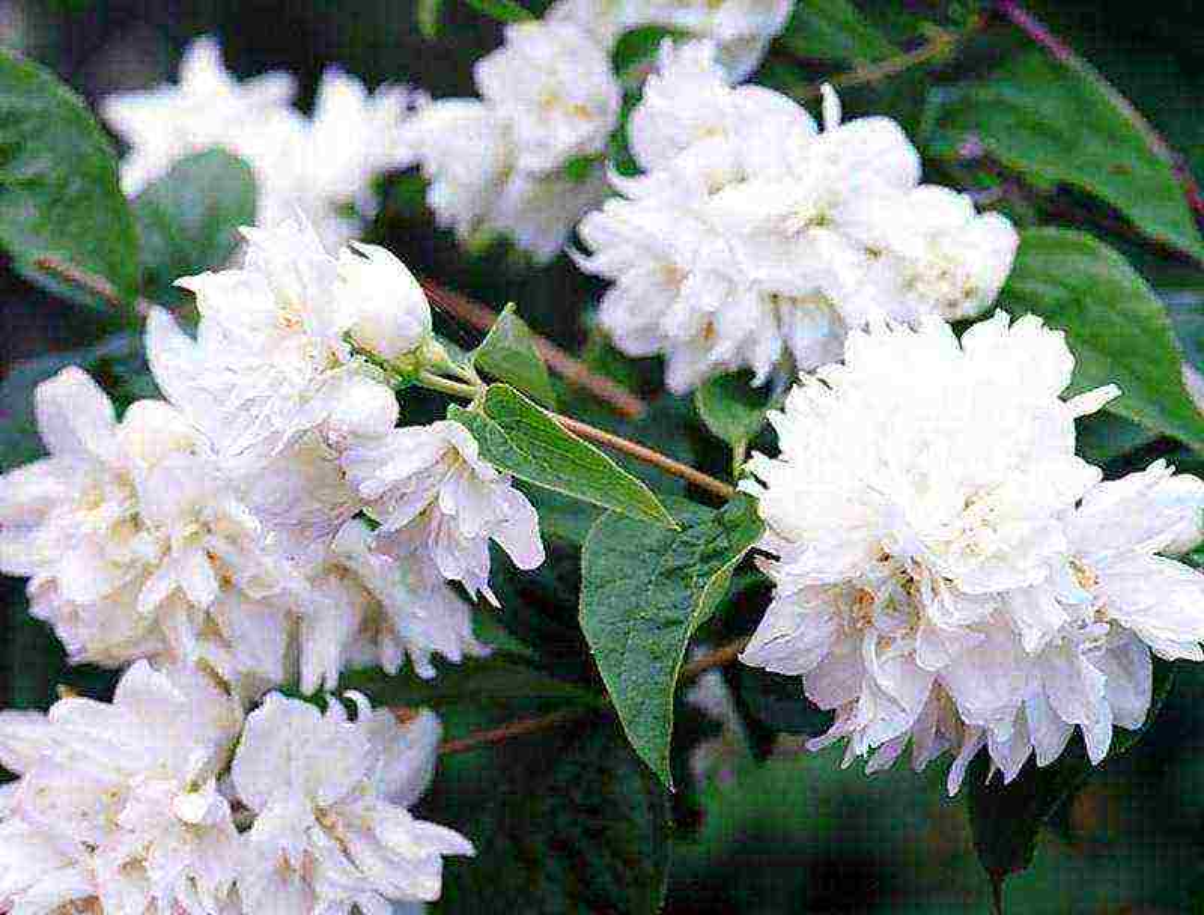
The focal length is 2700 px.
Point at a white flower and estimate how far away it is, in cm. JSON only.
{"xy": [918, 521], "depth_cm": 42.5}
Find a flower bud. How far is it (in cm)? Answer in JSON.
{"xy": [383, 301], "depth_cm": 43.3}
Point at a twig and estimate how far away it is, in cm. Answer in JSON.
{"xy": [575, 714], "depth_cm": 55.3}
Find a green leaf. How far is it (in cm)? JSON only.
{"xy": [656, 607], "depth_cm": 43.9}
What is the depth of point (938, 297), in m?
0.495
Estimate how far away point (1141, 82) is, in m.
0.607
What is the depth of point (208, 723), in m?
0.482
